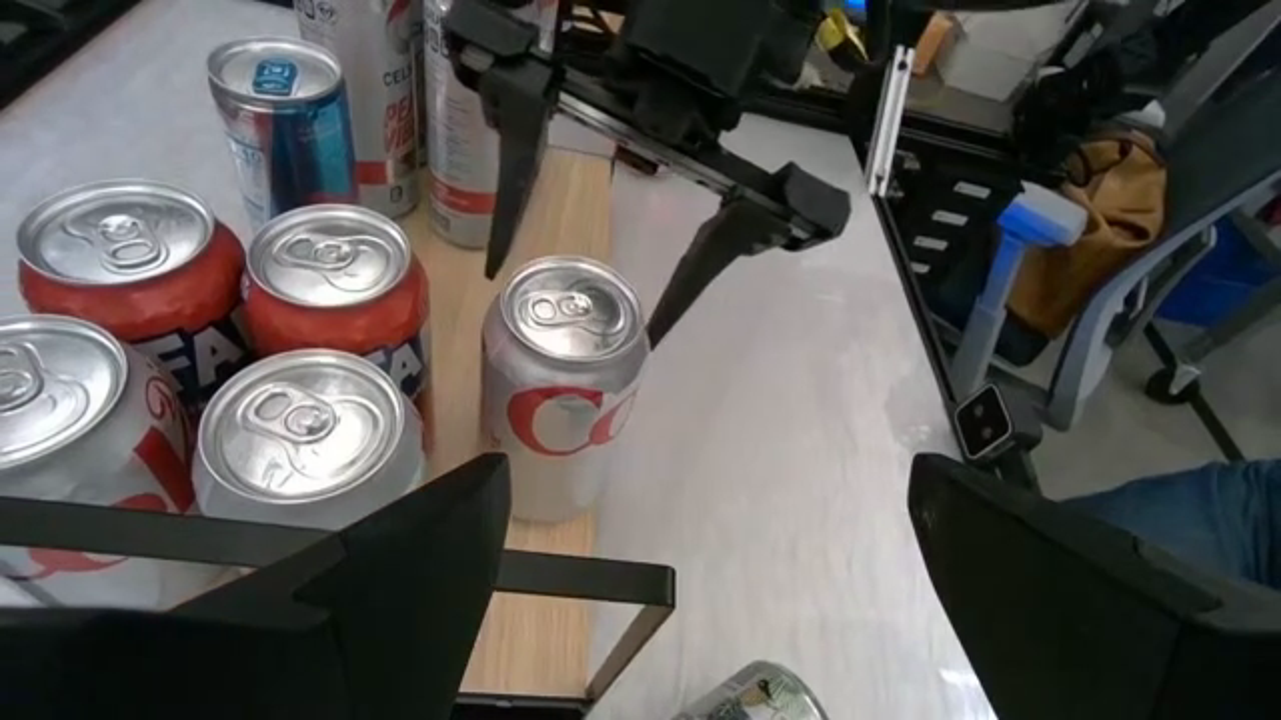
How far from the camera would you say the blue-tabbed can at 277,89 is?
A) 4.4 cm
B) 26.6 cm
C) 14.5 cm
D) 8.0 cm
B) 26.6 cm
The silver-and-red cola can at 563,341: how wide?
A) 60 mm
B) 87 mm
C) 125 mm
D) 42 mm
A) 60 mm
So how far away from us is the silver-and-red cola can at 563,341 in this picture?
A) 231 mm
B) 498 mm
A) 231 mm
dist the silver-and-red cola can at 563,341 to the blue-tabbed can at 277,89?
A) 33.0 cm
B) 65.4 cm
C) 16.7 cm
C) 16.7 cm
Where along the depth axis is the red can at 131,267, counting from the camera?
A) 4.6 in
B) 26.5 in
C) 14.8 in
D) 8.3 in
D) 8.3 in
